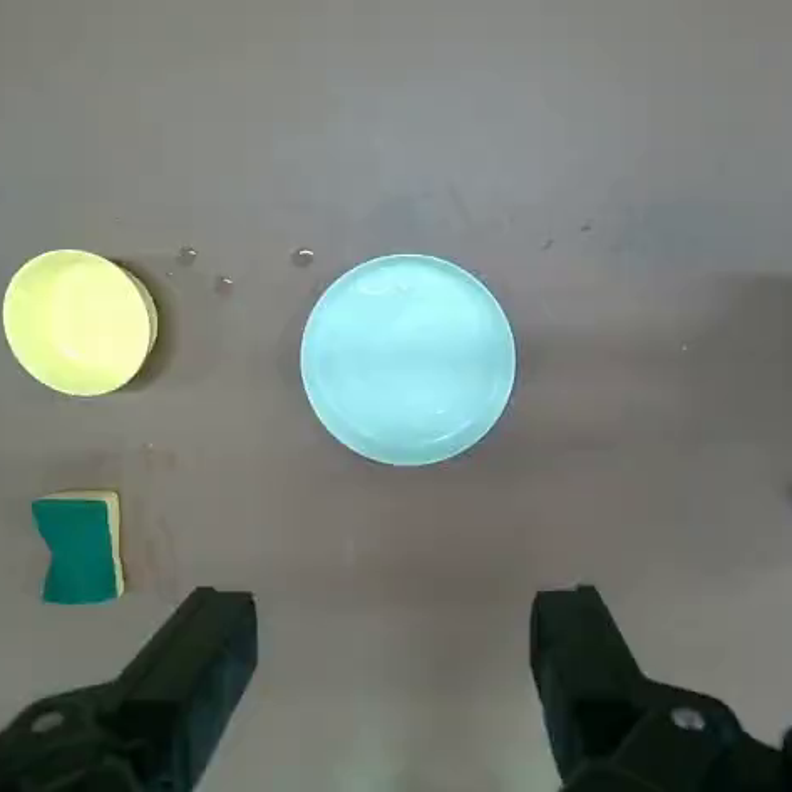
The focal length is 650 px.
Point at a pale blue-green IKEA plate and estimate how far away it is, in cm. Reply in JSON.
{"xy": [409, 347], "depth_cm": 57.0}
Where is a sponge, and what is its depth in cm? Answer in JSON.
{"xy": [77, 523], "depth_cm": 58.4}
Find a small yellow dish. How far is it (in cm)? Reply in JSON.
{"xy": [77, 313], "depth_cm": 55.9}
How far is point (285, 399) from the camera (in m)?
0.583
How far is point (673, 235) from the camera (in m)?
0.551
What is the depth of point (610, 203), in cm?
54.5
